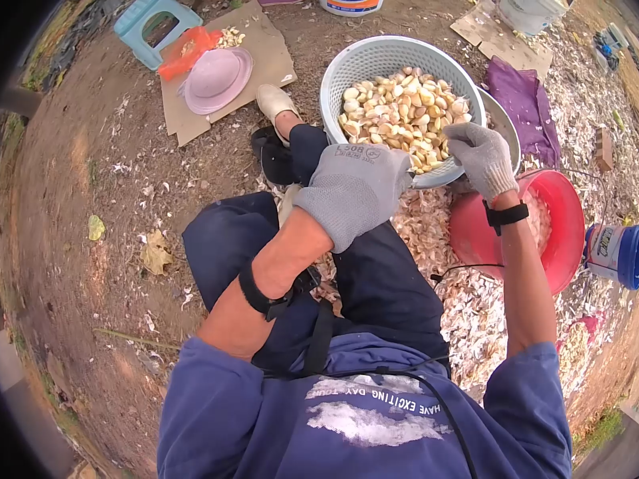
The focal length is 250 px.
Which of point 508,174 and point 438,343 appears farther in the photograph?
point 438,343

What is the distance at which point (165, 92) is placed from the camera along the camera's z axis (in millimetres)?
757

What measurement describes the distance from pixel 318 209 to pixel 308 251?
0.133 ft

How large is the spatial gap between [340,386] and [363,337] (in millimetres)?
151

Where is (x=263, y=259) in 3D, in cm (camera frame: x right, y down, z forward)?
(-5.9, 2.1, 25.3)

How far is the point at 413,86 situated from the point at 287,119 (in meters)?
0.40

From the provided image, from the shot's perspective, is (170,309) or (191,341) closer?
(191,341)

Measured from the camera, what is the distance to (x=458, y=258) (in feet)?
2.38

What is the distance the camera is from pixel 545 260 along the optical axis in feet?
1.54

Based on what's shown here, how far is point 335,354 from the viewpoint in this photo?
1.199 feet

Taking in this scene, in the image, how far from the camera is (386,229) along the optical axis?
41.1 cm

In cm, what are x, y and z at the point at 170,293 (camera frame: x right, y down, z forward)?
(-61.8, 21.3, 86.2)

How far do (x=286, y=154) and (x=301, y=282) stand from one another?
52.4 centimetres

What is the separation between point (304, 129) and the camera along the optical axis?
0.61 metres

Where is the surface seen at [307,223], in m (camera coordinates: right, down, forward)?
(-0.011, -0.014, 0.223)

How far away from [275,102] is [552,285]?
3.183 feet

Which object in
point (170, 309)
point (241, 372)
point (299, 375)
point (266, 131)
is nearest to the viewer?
point (241, 372)

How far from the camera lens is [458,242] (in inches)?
27.02

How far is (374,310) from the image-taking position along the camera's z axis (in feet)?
1.35

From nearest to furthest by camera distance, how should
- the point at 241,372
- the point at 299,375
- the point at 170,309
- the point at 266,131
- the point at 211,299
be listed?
the point at 241,372
the point at 211,299
the point at 299,375
the point at 266,131
the point at 170,309

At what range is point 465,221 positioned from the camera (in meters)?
0.63

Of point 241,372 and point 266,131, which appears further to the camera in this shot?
point 266,131

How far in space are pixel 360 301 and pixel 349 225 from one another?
0.774 ft
